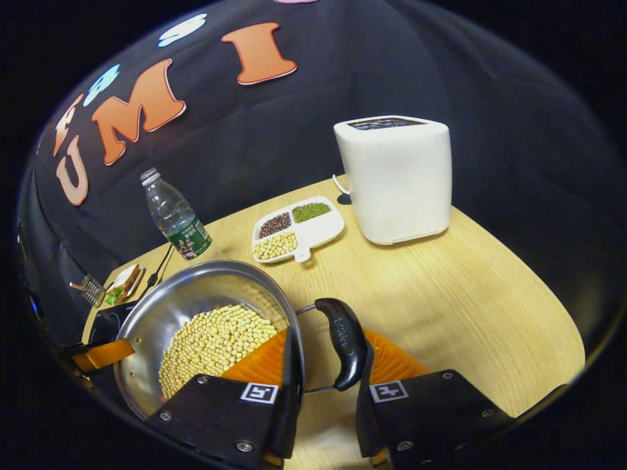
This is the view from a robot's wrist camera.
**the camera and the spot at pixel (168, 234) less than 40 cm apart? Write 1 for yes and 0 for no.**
1

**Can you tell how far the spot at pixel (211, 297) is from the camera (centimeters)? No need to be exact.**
About 21 cm from the camera.

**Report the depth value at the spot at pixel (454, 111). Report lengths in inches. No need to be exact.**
About 16 in from the camera.

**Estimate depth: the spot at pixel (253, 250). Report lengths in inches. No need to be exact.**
12 in from the camera.

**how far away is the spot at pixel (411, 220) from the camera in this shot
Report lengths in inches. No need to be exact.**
The depth is 9 in.

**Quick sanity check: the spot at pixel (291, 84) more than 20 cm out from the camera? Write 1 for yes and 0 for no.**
1

